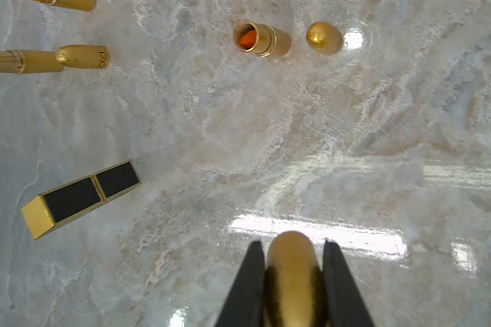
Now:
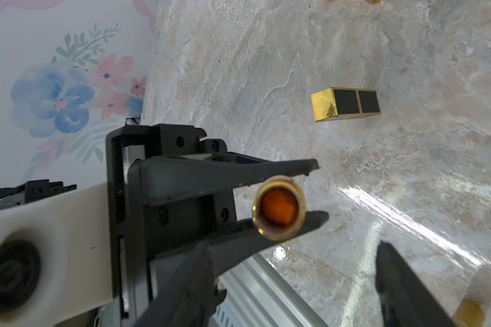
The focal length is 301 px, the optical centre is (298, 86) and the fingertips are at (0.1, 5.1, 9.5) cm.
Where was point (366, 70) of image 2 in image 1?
[115, 140]
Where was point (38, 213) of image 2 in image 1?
out of view
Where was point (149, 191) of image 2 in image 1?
out of view
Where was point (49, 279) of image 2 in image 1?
out of view
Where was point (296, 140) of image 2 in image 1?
[67, 241]
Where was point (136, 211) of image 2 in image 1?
out of view
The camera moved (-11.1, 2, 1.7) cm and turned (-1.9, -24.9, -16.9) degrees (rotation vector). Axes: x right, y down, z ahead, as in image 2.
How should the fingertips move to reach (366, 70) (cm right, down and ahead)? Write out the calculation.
In image 1: (115, 140)
Lens distortion: small
With the camera's turn undone = (115, 140) rotated by (1.9, 24.9, 16.9) degrees = (258, 93)
Disparity in x = 258 - 366 = -108 px
Pixels from centre = 258 - 298 = -40 px
Depth = (focal length * move right - pixels from centre * move ahead) / disparity = (301 * (-11.1) - (-40) * 1.7) / (-108) = (-3341.1 - (-68)) / (-108) = -3273.1 / (-108) = 30.3 cm
Right of the camera = (x - centre x) * depth / focal length = (366 - 298) * 30.3 / 301 = 6.8 cm
Down from the camera = (y - centre y) * depth / focal length = (70 - 86) * 30.3 / 301 = -1.6 cm
Offset = (right, down, depth) - fingertips = (6.8, -1.6, 30.3) - (0.1, 5.1, 9.5) = (6.7, -6.7, 20.8) cm
Would the fingertips close on that exact spot? no
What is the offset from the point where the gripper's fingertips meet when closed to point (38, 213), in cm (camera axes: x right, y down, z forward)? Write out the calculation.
In image 1: out of view, so can't triangulate
Depth ~ 10.5 cm
Right of the camera ~ -9.1 cm
Down from the camera ~ 4.2 cm
Offset = (right, down, depth) - fingertips = (-9.1, 4.2, 10.5) - (0.1, 5.1, 9.5) = (-9.2, -0.9, 1.0) cm
Would the fingertips close on that exact spot? no
